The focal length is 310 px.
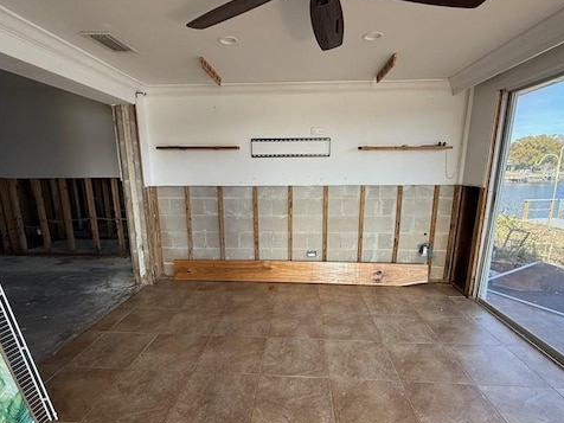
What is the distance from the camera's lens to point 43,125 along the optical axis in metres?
5.44

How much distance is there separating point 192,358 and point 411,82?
4005 mm

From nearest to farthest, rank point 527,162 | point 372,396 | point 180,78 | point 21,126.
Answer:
1. point 372,396
2. point 527,162
3. point 180,78
4. point 21,126

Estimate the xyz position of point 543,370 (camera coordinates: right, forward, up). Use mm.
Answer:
(2123, 2427, -1297)

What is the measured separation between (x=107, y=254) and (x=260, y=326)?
4.03 meters

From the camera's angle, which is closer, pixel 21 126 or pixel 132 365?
pixel 132 365

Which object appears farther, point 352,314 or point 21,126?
point 21,126

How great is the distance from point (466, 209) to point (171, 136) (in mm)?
4097

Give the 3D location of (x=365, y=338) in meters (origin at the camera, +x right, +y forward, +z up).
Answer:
(0.81, 2.91, -1.23)

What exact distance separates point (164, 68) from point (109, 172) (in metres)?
2.71

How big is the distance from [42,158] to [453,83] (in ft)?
21.3

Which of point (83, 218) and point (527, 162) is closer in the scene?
point (527, 162)

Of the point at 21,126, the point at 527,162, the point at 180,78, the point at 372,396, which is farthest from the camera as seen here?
the point at 21,126

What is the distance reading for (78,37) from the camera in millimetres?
2689

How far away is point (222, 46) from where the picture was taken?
293 centimetres

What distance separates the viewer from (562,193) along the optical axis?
2792mm

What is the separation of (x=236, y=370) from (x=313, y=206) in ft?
8.24

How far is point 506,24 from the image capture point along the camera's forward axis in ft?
8.20

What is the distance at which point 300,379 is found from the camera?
2.31m

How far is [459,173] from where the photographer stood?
4215mm

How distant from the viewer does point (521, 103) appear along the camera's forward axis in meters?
3.34

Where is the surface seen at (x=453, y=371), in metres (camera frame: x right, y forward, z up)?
(1.38, 2.41, -1.30)

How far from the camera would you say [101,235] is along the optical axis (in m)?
6.80
